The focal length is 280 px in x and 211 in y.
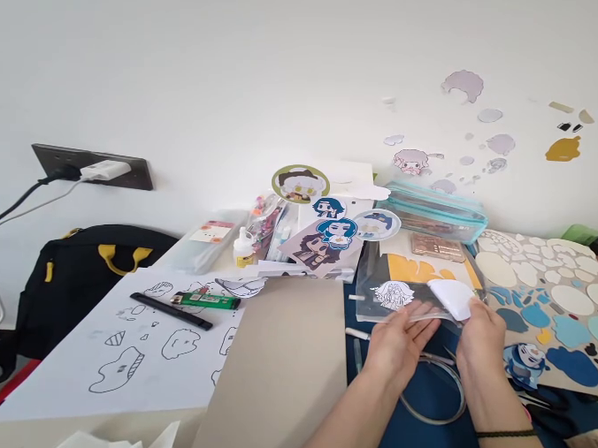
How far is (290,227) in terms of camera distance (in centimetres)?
42.9

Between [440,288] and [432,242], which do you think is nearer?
[440,288]

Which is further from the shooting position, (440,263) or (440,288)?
(440,263)

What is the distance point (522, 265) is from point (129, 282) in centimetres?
65.9

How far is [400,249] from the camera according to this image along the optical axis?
17.72 inches

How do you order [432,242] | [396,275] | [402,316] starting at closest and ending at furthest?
[402,316]
[396,275]
[432,242]

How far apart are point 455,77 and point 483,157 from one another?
0.19 metres

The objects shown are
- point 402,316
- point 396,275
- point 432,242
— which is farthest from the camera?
point 432,242

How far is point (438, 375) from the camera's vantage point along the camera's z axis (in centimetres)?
33.8

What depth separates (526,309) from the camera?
0.38m

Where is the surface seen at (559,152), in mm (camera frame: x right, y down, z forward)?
(490, -181, 417)

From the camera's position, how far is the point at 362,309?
0.37 meters

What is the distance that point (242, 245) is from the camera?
1.576ft

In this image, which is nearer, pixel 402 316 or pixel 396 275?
pixel 402 316

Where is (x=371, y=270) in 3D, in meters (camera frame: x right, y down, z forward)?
(0.115, 0.097, 0.429)

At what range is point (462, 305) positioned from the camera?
348 millimetres

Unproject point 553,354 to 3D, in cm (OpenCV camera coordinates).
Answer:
(35.0, 24.6, 32.6)

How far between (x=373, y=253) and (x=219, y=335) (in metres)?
0.26

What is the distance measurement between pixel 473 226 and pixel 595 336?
0.28 meters

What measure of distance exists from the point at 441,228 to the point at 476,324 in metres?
0.23

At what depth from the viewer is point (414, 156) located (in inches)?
19.05

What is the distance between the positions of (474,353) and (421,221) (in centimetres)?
28.5

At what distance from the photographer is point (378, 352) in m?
0.30
